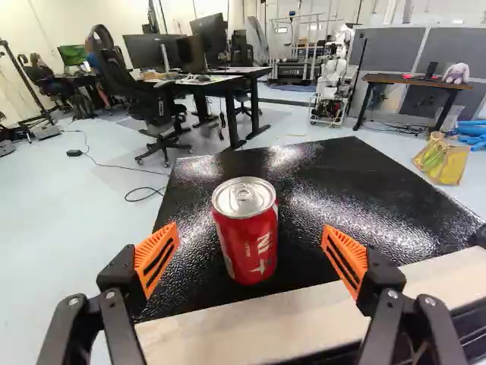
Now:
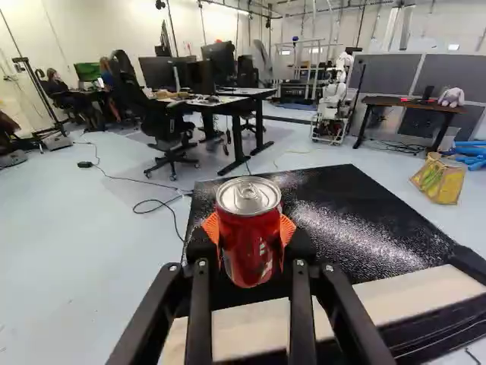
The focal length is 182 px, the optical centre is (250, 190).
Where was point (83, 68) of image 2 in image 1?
[68, 51]
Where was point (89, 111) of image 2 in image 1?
[77, 97]
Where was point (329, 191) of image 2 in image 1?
[329, 165]
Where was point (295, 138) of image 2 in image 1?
[292, 120]
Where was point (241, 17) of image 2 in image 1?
out of view
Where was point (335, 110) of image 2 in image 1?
[334, 89]
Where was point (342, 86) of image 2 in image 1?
[342, 62]
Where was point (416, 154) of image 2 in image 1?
[417, 135]
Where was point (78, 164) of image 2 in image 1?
[67, 153]
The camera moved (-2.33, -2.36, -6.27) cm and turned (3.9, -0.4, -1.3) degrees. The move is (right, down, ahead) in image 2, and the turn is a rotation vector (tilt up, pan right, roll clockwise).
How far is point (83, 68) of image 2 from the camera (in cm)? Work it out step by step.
Match in image 1: (68, 51)
Lens distortion: too large to triangulate
Estimated depth ≈ 333.3 cm
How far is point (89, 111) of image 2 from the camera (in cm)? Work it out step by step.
Match in image 1: (77, 97)
Lens distortion: small
Without the rotation = (77, 97) rotated by (-3.9, 0.4, 1.3) degrees = (87, 109)
Shift in x = 87 − 89 = -2 px, too small to triangulate
Estimated depth ≈ 392.4 cm
